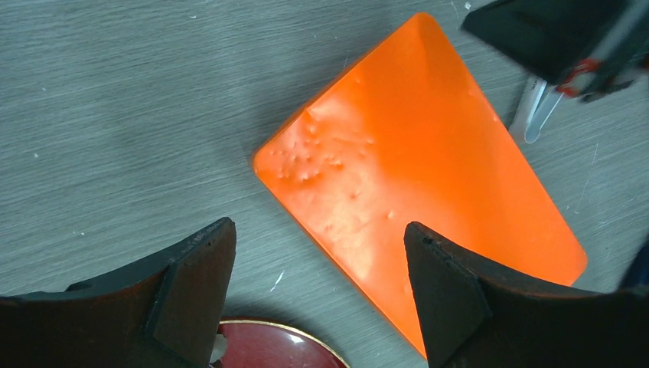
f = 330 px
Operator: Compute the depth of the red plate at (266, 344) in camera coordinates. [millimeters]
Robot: Somewhere near 330 millimeters.
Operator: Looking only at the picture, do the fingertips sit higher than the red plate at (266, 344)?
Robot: Yes.
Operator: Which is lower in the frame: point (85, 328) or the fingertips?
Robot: In the frame, point (85, 328) appears lower than the fingertips.
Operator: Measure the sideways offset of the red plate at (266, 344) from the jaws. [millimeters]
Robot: Close to 55 millimeters to the left.
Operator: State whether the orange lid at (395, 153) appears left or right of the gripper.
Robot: Right!
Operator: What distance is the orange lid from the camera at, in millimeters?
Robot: Somewhere near 275 millimeters.
